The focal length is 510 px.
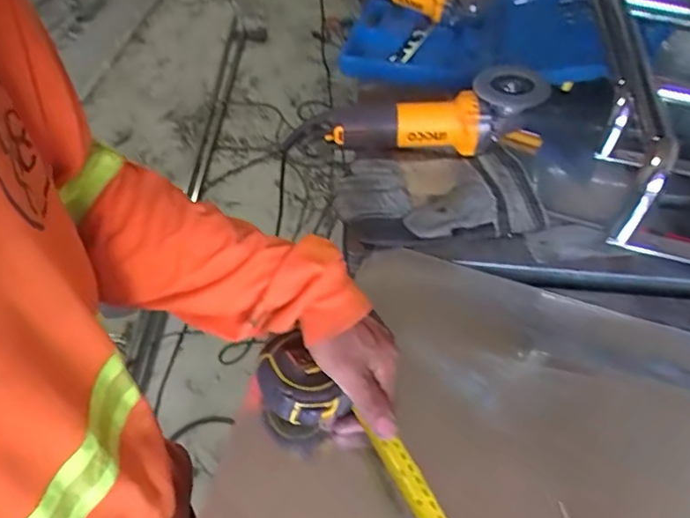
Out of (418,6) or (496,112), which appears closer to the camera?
(496,112)

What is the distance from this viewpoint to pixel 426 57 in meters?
0.922

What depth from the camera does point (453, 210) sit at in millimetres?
603

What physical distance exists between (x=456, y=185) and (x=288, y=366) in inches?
14.03

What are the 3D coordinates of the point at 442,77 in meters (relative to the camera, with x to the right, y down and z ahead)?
(0.156, -0.289, 0.812)

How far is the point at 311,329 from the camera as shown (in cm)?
41.1

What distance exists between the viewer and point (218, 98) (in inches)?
88.58

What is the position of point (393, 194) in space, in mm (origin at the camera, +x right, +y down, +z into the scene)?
(59, -79, 624)

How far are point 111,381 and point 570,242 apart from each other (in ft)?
1.767

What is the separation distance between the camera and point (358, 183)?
628mm

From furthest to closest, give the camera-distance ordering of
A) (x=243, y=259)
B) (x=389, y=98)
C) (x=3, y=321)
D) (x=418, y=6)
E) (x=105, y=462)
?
1. (x=418, y=6)
2. (x=389, y=98)
3. (x=243, y=259)
4. (x=105, y=462)
5. (x=3, y=321)

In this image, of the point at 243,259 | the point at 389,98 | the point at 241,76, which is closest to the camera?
the point at 243,259

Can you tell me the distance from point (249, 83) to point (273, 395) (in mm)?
2167

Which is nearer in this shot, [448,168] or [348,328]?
[348,328]

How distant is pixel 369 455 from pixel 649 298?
36.7 cm

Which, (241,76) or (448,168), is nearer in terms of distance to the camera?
(448,168)

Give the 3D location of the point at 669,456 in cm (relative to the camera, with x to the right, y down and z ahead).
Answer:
(28.9, 17.6, 45.5)

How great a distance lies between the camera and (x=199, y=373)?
4.638ft

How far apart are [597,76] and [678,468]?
499mm

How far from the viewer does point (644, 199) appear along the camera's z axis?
1.513ft

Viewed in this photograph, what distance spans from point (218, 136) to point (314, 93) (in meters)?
0.478

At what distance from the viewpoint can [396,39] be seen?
89.9 cm

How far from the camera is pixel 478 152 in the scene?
69.6 centimetres
